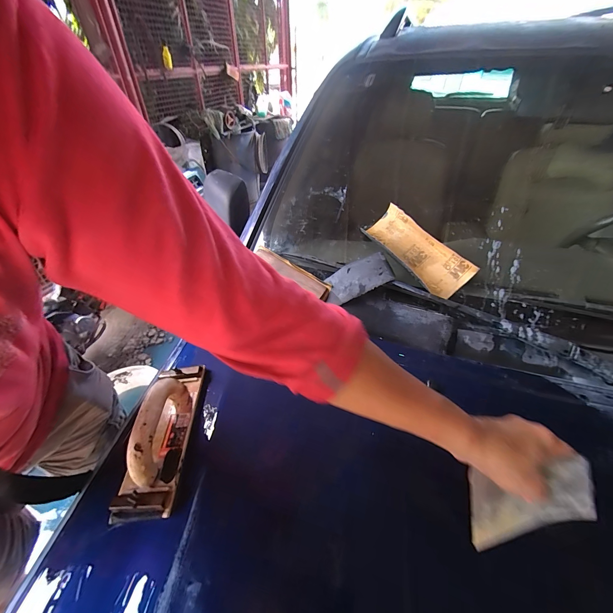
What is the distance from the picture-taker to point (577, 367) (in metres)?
0.540

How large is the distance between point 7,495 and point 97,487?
0.483 feet

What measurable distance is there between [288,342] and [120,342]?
269.4 centimetres

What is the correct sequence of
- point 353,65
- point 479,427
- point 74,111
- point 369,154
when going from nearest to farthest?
point 74,111 → point 479,427 → point 353,65 → point 369,154

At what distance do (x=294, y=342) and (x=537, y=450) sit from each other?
28.1cm

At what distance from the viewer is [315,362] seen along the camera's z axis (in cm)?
27.2

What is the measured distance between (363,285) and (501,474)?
399 millimetres

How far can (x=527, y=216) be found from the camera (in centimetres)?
164.5

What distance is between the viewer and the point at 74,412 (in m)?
0.523

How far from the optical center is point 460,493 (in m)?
0.443

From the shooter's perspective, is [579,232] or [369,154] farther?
[369,154]

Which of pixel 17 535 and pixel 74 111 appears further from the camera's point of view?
pixel 17 535

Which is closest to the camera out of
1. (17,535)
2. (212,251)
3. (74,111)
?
(74,111)

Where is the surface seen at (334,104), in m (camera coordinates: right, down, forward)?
(0.129, -0.937, 1.352)

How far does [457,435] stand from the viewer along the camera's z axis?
0.968 feet

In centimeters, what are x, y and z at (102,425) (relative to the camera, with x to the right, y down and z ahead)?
(-42.7, 24.9, 61.3)

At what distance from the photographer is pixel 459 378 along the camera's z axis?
0.501 metres

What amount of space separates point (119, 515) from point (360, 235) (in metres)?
0.657

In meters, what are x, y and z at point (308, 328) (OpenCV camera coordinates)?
(0.002, 0.020, 0.269)

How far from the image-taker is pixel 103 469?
1.599ft

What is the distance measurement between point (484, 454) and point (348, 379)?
0.165 meters

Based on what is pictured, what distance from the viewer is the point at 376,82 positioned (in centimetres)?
105.2
